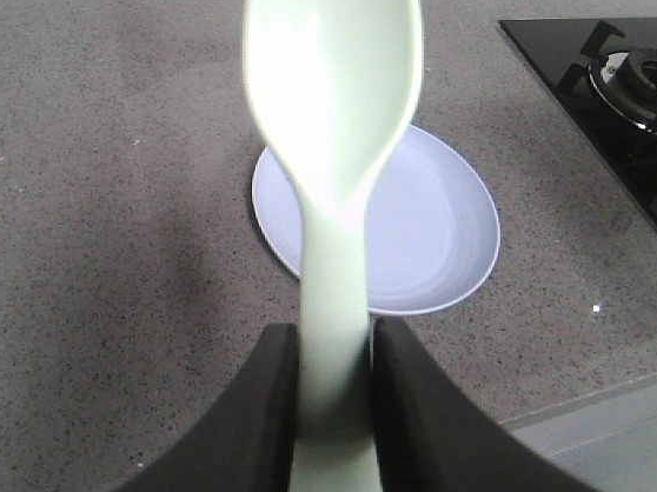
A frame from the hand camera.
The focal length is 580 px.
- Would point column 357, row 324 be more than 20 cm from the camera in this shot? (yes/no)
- no
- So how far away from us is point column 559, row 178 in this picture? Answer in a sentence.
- Point column 559, row 178 sits 61.9 cm from the camera.
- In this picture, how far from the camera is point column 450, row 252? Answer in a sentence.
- The estimated depth of point column 450, row 252 from the camera is 51.8 cm.
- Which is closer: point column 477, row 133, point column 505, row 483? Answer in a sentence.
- Measured from the camera, the closer of point column 477, row 133 and point column 505, row 483 is point column 505, row 483.
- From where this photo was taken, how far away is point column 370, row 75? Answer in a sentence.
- The camera is separated from point column 370, row 75 by 13.2 cm.
